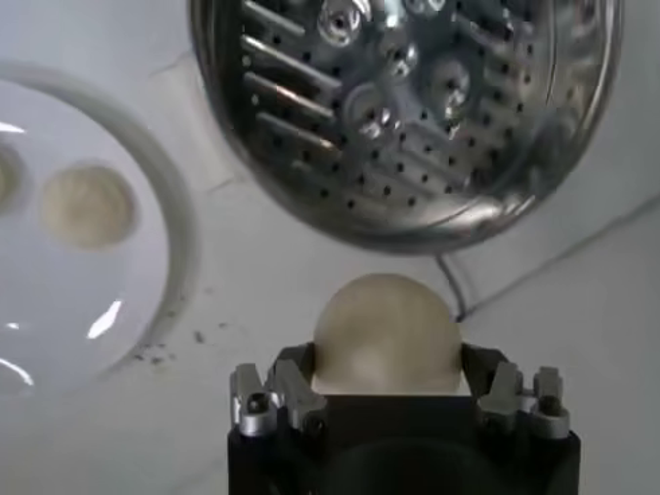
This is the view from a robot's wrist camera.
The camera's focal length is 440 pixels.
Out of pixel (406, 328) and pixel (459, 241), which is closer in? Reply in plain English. Pixel (406, 328), I think.
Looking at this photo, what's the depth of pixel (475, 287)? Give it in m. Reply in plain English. Pixel (475, 287) sits about 0.577 metres away.
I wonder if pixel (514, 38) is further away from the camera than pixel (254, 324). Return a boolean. False
